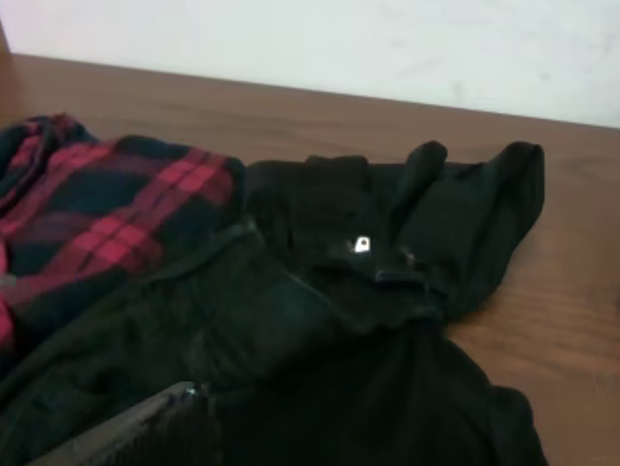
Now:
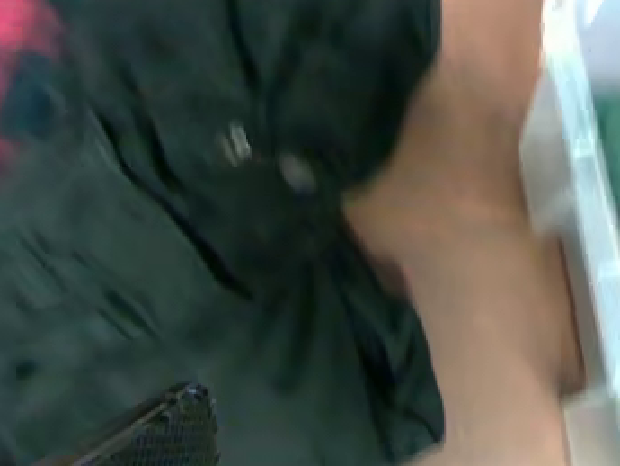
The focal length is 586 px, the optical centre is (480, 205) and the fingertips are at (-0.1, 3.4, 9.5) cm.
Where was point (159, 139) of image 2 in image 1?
[292, 237]
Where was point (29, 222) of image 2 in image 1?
[159, 277]
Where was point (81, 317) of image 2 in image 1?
[180, 346]
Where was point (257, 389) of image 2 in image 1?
[341, 442]
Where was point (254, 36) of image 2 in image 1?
[385, 186]
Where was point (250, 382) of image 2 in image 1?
[336, 436]
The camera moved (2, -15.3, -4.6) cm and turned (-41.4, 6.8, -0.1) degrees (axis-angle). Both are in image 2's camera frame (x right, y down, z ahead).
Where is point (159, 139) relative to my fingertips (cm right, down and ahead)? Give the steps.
In image 1: (292, 237)
Lens distortion: small
Without the rotation = (292, 237) rotated by (41.4, -6.8, 0.1) degrees = (143, -272)
Parallax in y = -272 - 139 = -411 px
Pixels from centre = -272 - 205 = -477 px
Depth = (focal length · move down - pixels from centre · move ahead) / parallax = (586 · (-15.3) - (-477) · (-4.6)) / (-411) = (-8965.8 - 2194.2) / (-411) = -11160 / (-411) = 27.2 cm
Right of the camera = (x - centre x) · depth / focal length = (159 - 480) · 27.2 / 586 = -14.9 cm
Down from the camera = (y - centre y) · depth / focal length = (139 - 205) · 27.2 / 586 = -3.1 cm
From the fingertips = (right, down, depth) - fingertips = (-14.9, -3.1, 27.2) - (-0.1, 3.4, 9.5) = (-14.8, -6.5, 17.7) cm
Between the fingers? no
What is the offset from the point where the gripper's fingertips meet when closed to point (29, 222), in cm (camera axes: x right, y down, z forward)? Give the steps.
In image 1: (159, 277)
Lens distortion: small
Without the rotation = (159, 277) rotated by (41.4, -6.8, 0.1) degrees = (-23, -213)
Parallax in y = -213 - 222 = -435 px
Pixels from centre = -213 - 205 = -418 px
Depth = (focal length · move down - pixels from centre · move ahead) / parallax = (586 · (-15.3) - (-418) · (-4.6)) / (-435) = (-8965.8 - 1922.8) / (-435) = -10888.6 / (-435) = 25.0 cm
Right of the camera ≈ -19.5 cm
Down from the camera ≈ 0.7 cm
From the fingertips = (right, down, depth) - fingertips = (-19.5, 0.7, 25.0) - (-0.1, 3.4, 9.5) = (-19.4, -2.7, 15.5) cm
Between the fingers? no
